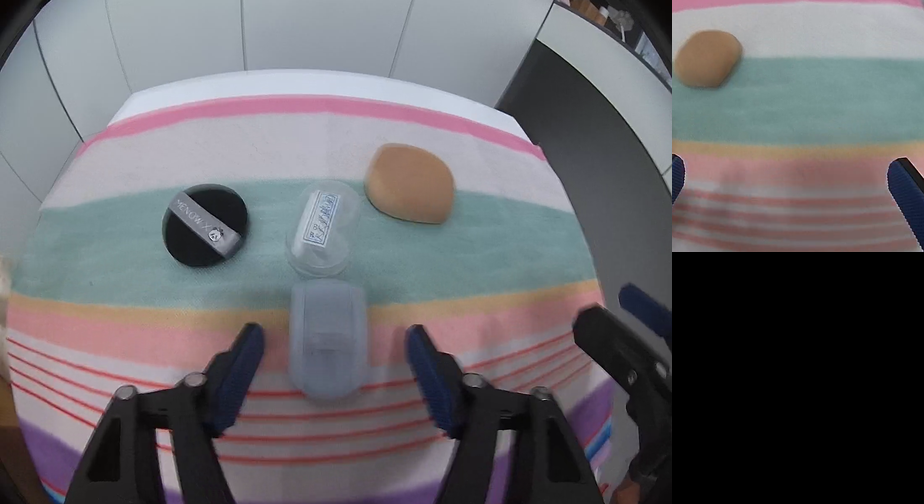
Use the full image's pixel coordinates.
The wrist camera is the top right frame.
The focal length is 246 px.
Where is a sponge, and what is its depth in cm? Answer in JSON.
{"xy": [707, 63], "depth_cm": 21.4}
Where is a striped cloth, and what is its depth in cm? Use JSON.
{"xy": [823, 91], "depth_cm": 20.7}
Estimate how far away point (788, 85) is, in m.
0.213
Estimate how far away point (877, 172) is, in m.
0.168
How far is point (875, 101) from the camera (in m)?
0.197
